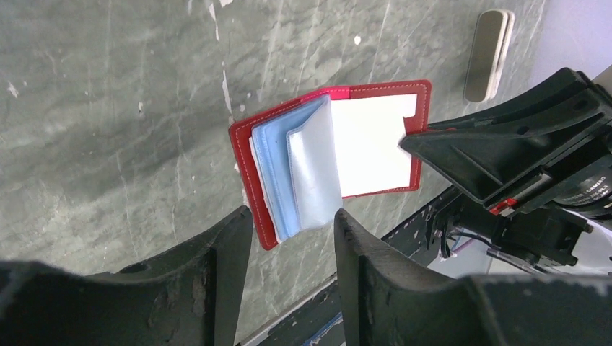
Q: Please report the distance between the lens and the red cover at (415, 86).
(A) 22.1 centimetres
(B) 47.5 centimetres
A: (A)
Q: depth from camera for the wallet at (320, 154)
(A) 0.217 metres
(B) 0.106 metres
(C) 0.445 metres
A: (A)
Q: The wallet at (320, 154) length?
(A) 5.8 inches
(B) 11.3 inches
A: (A)
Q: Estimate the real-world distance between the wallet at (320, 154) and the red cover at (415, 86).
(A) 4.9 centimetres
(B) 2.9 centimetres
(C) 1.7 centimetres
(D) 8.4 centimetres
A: (D)
